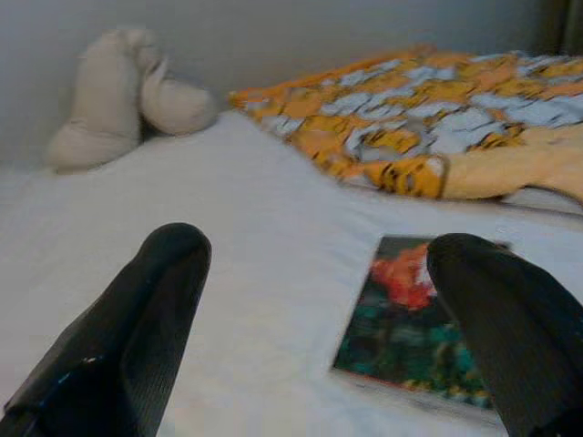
[request] Tell me if the spot at [27, 194] is farther away than the spot at [498, 371].
[reply] Yes.
[request] Tell me if the spot at [536, 227] is farther away than the spot at [362, 308].
[reply] Yes.
[request] Tell me if the spot at [280, 386] is farther away than the spot at [127, 170].
[reply] No.
[request] Camera distance of the spot at [558, 157]? Round it.
[reply] Looks like 45 cm.
[request] Kindly provide the distance between the spot at [362, 308] and the spot at [280, 386]. Round it.
[reply] Roughly 11 cm in a straight line.
[request] The spot at [127, 170] and the spot at [27, 194]: distance? Round it.
[reply] I'd say 23 cm.
